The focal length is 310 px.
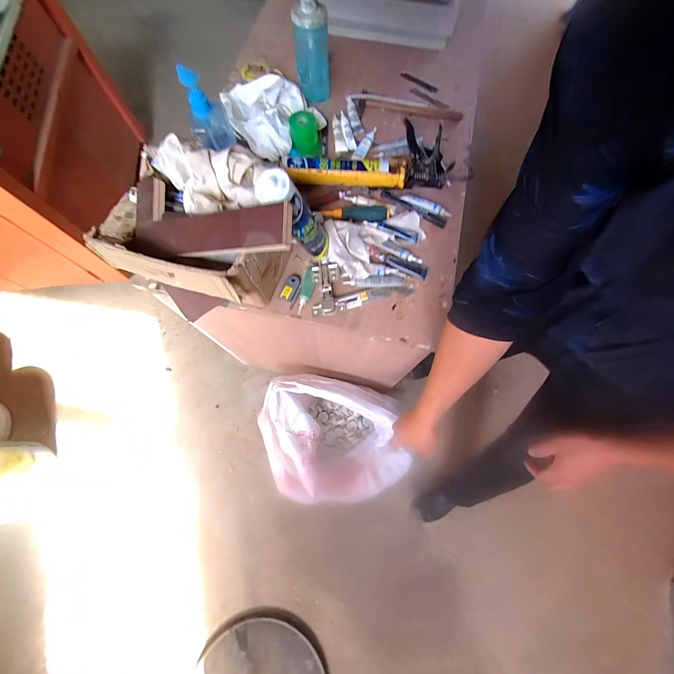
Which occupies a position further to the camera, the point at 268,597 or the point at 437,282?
the point at 268,597

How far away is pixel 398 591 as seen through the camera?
1152mm

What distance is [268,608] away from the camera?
1.08 meters

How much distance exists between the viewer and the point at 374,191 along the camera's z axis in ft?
2.03

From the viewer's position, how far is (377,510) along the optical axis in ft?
4.03

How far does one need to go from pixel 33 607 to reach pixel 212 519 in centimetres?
77.8

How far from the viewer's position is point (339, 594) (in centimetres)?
112.7

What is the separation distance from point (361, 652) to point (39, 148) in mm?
2097

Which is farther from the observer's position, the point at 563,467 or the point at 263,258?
the point at 563,467

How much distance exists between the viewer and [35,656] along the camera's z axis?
109.9 centimetres

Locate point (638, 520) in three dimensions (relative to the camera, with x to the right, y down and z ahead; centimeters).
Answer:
(109.8, 66.9, 112.0)

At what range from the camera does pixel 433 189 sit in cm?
61.4

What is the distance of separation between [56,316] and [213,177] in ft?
5.16

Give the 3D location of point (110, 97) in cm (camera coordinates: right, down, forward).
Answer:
(-117.7, -124.5, 159.8)

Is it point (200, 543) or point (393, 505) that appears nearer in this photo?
point (200, 543)

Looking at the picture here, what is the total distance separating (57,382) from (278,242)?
5.062 feet

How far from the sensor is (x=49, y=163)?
3.757 feet

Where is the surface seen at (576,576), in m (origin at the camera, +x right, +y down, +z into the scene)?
(0.872, 0.872, 1.121)

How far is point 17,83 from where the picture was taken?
0.98 metres

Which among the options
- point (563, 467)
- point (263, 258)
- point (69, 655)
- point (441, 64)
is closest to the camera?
point (263, 258)

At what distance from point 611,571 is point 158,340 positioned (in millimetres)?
2042

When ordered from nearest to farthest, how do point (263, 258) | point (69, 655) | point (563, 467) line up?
1. point (263, 258)
2. point (563, 467)
3. point (69, 655)

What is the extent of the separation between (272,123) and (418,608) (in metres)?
1.57
